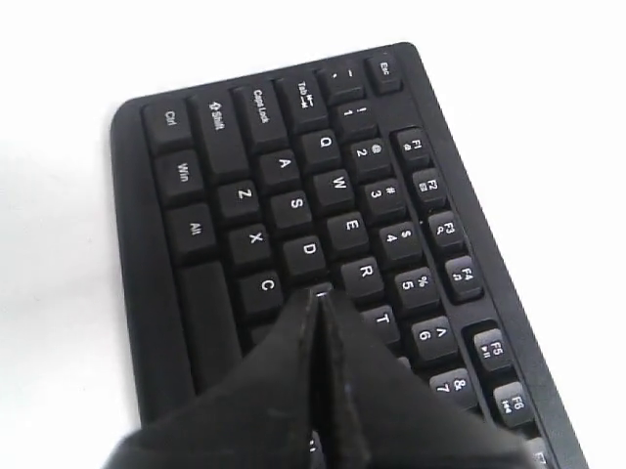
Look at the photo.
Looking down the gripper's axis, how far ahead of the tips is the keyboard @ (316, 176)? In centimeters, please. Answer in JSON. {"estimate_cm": 8.7}
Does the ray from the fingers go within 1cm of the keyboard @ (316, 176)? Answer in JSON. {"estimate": false}
